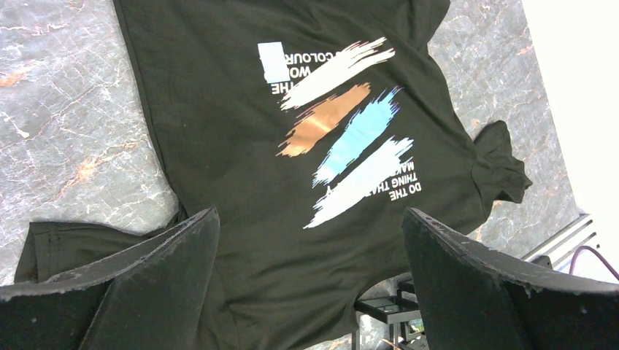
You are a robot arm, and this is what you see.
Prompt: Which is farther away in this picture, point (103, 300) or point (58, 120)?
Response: Point (58, 120)

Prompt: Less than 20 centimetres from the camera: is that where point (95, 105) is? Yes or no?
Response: No

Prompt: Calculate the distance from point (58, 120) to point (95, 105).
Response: Approximately 3.3 centimetres

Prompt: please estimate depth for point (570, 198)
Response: Approximately 68.0 centimetres

